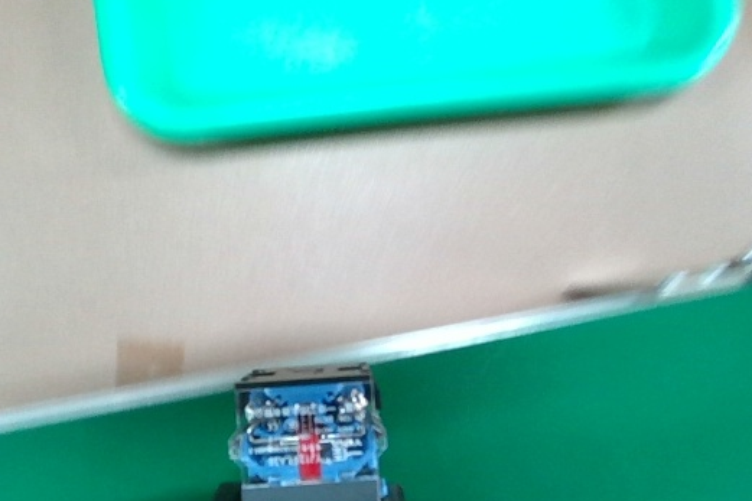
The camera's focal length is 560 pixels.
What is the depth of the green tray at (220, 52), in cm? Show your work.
Real span ≈ 24.5 cm
Edge pixels: (101, 54), (720, 54)
Apparent span = 720 − 101 = 619 px
Distance from the camera = focal length × real span ÷ apparent span = 560 × 24.5 ÷ 619 = 22.2 cm
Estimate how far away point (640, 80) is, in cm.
22.3
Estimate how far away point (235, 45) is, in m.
0.236
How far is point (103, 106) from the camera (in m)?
0.236
